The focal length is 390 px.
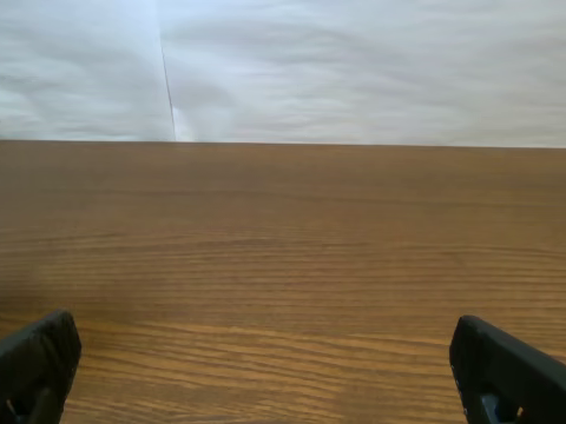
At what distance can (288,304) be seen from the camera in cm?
33.4

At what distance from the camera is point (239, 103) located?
59.8 centimetres

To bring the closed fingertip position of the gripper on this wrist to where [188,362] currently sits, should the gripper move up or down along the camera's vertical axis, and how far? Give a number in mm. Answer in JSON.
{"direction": "down", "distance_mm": 82}

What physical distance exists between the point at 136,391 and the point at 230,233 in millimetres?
195

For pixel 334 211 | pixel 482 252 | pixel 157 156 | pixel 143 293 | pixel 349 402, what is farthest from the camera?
pixel 157 156

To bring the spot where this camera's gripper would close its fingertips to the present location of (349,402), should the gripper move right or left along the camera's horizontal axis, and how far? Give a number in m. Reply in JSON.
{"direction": "right", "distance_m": 0.048}

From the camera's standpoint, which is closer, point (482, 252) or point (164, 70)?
point (482, 252)

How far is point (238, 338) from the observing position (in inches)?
11.86

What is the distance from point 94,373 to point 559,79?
26.13 inches

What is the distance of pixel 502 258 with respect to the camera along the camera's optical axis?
38.6cm

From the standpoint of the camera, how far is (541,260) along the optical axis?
382mm

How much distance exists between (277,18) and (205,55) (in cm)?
11.7

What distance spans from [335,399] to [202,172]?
37.0 centimetres

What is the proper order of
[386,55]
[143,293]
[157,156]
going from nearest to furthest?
[143,293], [386,55], [157,156]

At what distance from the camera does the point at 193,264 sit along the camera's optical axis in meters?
0.377

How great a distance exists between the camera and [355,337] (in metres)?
0.303

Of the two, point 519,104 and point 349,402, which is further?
point 519,104

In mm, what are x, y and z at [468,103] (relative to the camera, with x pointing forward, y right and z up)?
(576, 271, 160)

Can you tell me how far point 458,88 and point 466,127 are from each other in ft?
0.210

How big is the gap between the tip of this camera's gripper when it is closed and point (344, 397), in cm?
19.4

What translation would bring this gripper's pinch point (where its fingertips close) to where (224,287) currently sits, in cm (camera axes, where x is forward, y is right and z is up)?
(25.3, -5.0, -4.0)

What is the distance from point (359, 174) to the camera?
0.534 m

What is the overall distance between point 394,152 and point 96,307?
1.512 feet

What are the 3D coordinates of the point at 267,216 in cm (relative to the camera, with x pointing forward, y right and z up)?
(45.0, -1.9, -0.5)

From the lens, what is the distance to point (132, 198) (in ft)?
1.591

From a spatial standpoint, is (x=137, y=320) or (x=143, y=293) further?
(x=143, y=293)

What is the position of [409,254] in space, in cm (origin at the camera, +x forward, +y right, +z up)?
(39.1, 12.6, -4.3)
